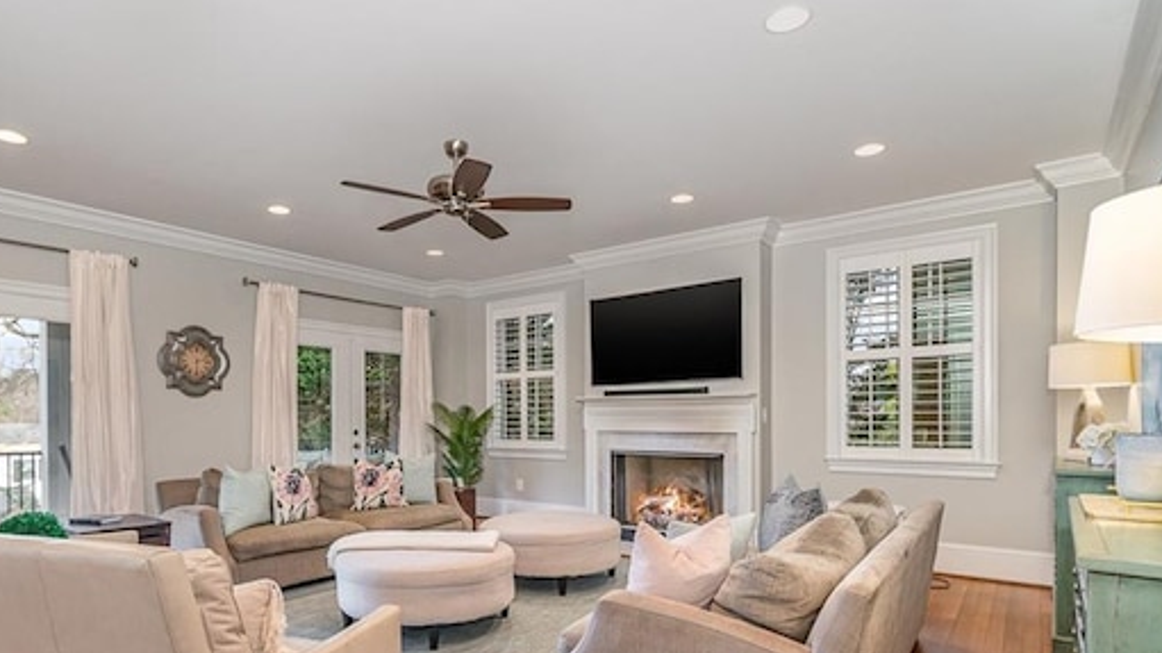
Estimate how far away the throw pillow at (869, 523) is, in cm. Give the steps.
Endpoints: (850, 496), (885, 537)
Real size ≈ 22.5 cm
Apparent size = sqrt((885 - 850)^2 + (537 - 496)^2) = 54 px
Focal length ≈ 670 px
Depth = focal length * real size / apparent size = 670 * 22.5 / 54 = 279.2 cm
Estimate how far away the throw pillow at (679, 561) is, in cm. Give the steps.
Endpoints: (629, 561), (731, 561)
Real size ≈ 33.4 cm
Apparent size = 731 - 629 = 102 px
Depth = focal length * real size / apparent size = 670 * 33.4 / 102 = 219.4 cm
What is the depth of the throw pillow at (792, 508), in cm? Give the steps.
Endpoints: (758, 542), (824, 498)
Real size ≈ 36.3 cm
Apparent size = sqrt((824 - 758)^2 + (542 - 498)^2) = 79 px
Depth = focal length * real size / apparent size = 670 * 36.3 / 79 = 307.9 cm
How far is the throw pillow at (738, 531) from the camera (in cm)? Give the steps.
Endpoints: (667, 533), (758, 522)
Real size ≈ 36.4 cm
Apparent size = sqrt((758 - 667)^2 + (533 - 522)^2) = 92 px
Depth = focal length * real size / apparent size = 670 * 36.4 / 92 = 265.1 cm
